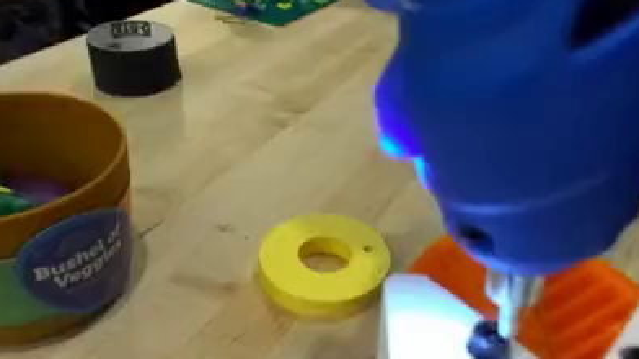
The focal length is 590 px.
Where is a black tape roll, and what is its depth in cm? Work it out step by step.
Location: (136, 57)
Edge pixels: (90, 57), (176, 57)
Apparent span = 176 - 90 = 86 px
Actual span ≈ 8.0 cm
Distance from the camera = focal length * actual span / apparent span = 590 * 8.0 / 86 = 54.9 cm
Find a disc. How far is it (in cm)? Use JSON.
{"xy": [325, 261], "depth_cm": 41.4}
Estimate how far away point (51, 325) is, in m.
0.334
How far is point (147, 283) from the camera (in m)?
0.386
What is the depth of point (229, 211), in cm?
45.5
